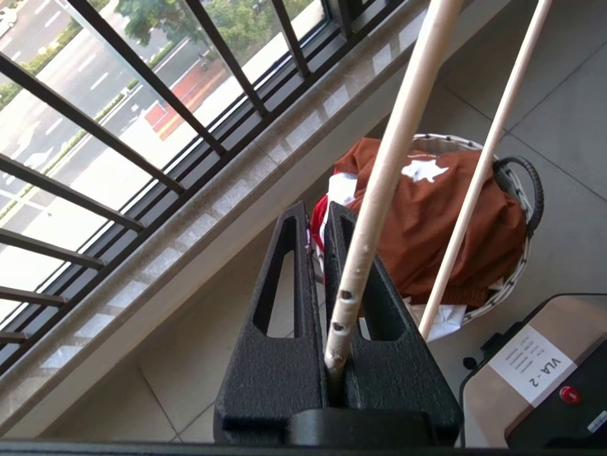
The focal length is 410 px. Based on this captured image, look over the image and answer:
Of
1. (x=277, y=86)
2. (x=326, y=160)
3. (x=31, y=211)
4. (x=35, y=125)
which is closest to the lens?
(x=35, y=125)

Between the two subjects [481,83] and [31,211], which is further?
[481,83]

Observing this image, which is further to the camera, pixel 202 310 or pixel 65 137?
pixel 202 310

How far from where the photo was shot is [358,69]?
94.9 centimetres

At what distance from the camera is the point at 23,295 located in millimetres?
817

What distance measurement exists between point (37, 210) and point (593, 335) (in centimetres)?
100.4

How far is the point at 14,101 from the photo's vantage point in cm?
57.2

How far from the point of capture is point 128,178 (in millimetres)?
842

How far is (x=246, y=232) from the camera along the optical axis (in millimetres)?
1074

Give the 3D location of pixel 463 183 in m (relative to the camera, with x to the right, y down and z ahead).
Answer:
(0.246, -0.068, 0.656)

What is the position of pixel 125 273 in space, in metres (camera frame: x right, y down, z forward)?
(-0.422, 0.108, 0.954)

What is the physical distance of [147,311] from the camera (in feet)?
3.369

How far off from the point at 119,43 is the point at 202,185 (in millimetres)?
376

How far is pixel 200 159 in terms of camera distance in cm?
92.6

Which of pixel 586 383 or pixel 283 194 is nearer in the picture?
pixel 586 383

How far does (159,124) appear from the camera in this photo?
791mm

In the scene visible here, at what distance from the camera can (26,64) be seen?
547mm

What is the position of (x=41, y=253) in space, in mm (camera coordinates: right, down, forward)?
(-509, 50, 769)

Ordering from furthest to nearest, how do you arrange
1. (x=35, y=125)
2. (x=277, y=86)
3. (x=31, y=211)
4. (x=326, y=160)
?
1. (x=326, y=160)
2. (x=277, y=86)
3. (x=31, y=211)
4. (x=35, y=125)

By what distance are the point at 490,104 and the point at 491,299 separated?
2.168 ft

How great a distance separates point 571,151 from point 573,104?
0.127 m

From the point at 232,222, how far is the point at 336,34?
0.482 meters

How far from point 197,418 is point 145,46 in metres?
0.922
